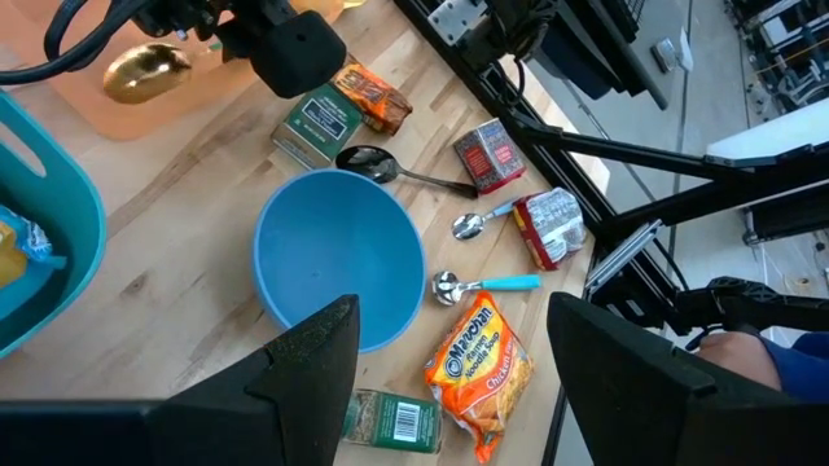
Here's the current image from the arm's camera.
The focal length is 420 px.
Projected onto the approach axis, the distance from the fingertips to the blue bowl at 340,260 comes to 26.7 centimeters.
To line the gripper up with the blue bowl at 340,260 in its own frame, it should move 8.4 centimeters left and 10.0 centimeters down.
